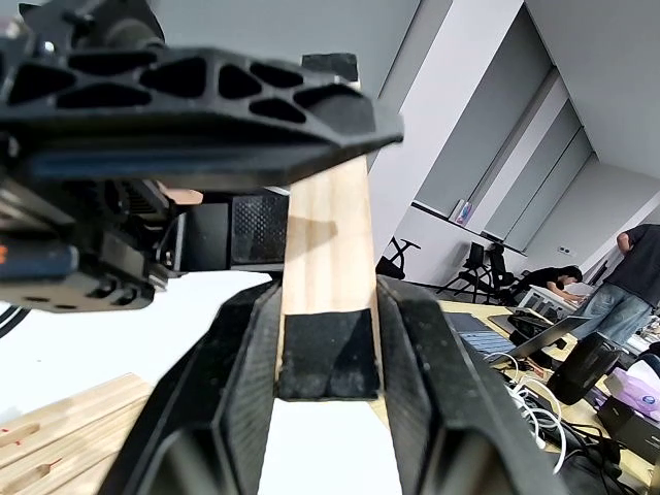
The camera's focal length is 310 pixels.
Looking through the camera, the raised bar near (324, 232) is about 4.2 in away.
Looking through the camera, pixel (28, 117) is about 2.4 in away.
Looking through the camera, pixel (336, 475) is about 14.1 in away.
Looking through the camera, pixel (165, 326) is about 17.6 in away.
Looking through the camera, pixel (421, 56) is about 56.0 in away.
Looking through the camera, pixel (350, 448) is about 15.7 in away.
